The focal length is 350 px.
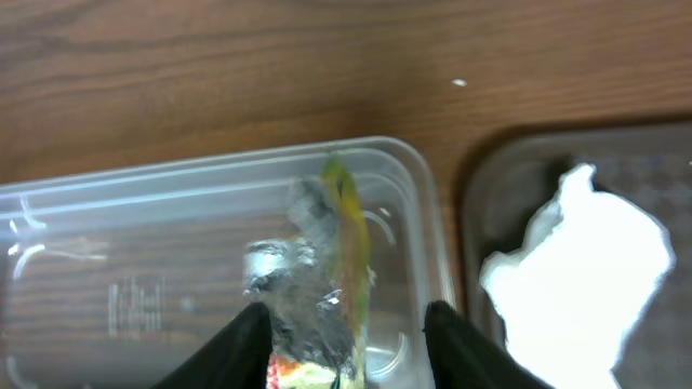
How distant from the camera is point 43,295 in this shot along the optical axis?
0.827 feet

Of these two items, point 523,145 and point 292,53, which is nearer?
point 523,145

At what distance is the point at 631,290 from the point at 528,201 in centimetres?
6.9

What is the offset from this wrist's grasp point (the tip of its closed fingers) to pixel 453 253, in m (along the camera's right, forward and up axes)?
(0.065, 0.119, -0.002)

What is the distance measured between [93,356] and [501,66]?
0.337m

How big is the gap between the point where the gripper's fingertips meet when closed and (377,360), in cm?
13.5

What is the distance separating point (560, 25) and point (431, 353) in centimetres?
23.7

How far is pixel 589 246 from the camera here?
0.185 metres

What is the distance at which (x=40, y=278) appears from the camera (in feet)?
0.836

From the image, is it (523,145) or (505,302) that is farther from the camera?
(523,145)

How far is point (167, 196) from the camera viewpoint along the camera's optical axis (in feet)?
0.813

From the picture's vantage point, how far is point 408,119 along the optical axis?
234 millimetres

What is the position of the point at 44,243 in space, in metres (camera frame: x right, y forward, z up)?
(-0.226, 0.259, -0.037)

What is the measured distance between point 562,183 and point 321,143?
5.81 inches

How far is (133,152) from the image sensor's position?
0.861 ft

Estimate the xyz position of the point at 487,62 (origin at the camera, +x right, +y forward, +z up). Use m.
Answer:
(0.092, 0.232, 0.088)

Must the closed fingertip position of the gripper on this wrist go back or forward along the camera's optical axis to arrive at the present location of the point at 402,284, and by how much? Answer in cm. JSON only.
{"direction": "forward", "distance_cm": 12.1}

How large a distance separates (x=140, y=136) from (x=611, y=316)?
0.326 metres

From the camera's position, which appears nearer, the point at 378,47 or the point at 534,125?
the point at 534,125

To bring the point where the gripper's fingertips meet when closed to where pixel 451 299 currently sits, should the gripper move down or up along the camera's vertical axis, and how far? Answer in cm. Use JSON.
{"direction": "down", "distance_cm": 2.9}

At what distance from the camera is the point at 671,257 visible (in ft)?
0.638

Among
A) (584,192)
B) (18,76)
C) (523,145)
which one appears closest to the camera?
(584,192)

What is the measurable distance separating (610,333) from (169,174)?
29.0cm

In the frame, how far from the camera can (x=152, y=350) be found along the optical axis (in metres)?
0.232

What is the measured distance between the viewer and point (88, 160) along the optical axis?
0.268m

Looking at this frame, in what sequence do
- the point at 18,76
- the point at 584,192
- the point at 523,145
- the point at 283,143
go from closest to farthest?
1. the point at 584,192
2. the point at 523,145
3. the point at 283,143
4. the point at 18,76

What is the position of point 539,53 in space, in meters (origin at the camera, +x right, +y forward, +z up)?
(0.124, 0.227, 0.092)
